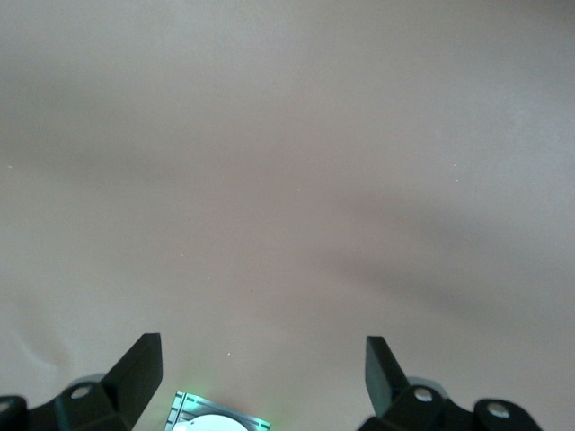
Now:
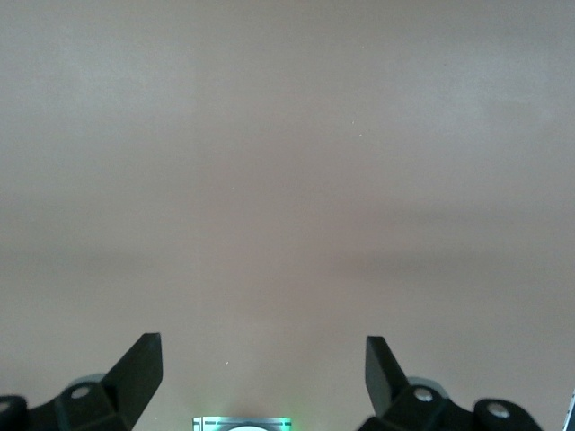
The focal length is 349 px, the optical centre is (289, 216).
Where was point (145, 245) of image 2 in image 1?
[187, 215]
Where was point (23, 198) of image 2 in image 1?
[76, 124]
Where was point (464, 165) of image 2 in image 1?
[553, 251]
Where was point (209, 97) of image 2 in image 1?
[310, 84]
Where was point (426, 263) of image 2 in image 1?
[466, 332]
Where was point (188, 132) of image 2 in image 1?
[273, 114]
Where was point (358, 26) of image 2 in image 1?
[508, 62]
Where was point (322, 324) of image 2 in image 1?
[335, 351]
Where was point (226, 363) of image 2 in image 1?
[227, 353]
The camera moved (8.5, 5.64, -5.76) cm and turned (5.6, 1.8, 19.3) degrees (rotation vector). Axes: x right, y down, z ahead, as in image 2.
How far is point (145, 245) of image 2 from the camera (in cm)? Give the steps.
In image 1: (187, 215)
Lens distortion: small
Without the rotation = (187, 215) rotated by (-5.6, -1.8, -19.3) degrees = (185, 285)
Disparity in x = 185 − 145 = 40 px
Pixels from centre = 185 − 289 = -104 px
Depth = (focal length × move right − pixels from centre × move ahead) ÷ disparity = (349 × 8.5 − (-104) × (-5.76)) ÷ 40 = (2966.5 − 599.04) ÷ 40 = 2367.46 ÷ 40 = 59.2 cm
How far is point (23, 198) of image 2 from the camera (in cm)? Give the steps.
In image 1: (76, 124)
Lens distortion: small
Without the rotation = (76, 124) rotated by (-5.6, -1.8, -19.3) degrees = (50, 235)
Disparity in y = 235 − 198 = 37 px
Pixels from centre = 235 − 216 = 19 px
Depth = (focal length × move down − pixels from centre × move ahead) ÷ disparity = (349 × 5.64 − 19 × (-5.76)) ÷ 37 = (1968.36 − (-109.44)) ÷ 37 = 2077.8 ÷ 37 = 56.2 cm
